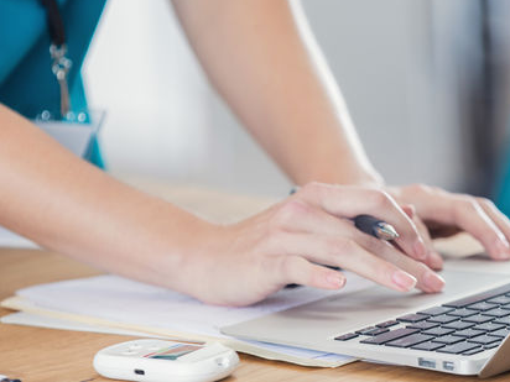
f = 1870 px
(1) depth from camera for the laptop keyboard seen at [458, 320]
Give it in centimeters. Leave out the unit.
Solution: 129.8
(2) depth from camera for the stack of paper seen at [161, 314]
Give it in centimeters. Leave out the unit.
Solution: 138.7
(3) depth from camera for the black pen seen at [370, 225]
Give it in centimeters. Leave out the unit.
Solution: 138.3
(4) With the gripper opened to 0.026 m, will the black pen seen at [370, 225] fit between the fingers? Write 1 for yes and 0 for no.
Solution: 1
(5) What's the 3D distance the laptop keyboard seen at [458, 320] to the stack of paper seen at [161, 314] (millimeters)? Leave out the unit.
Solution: 228
